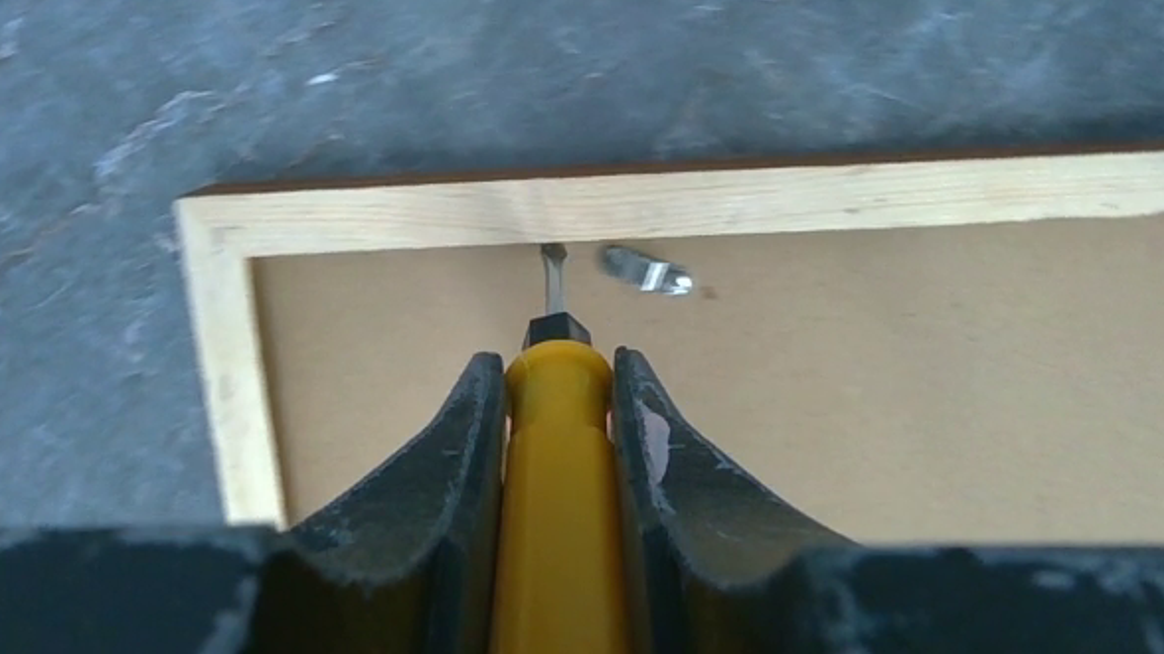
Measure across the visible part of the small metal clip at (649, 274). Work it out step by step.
Actual size ≈ 2.3 cm
Opposite edges: (600, 257), (692, 289)
Size in pixels = √((692 − 600)² + (289 − 257)²) = 97 px
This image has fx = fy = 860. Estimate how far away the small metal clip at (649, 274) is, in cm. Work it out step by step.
Distance = focal length × actual size / size in pixels = 860 × 2.3 / 97 = 20.4 cm
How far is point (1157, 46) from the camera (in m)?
0.201
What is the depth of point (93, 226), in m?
0.218
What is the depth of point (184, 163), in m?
0.213
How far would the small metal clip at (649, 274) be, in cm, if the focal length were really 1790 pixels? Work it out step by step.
Distance = focal length × actual size / size in pixels = 1790 × 2.3 / 97 = 42.4 cm
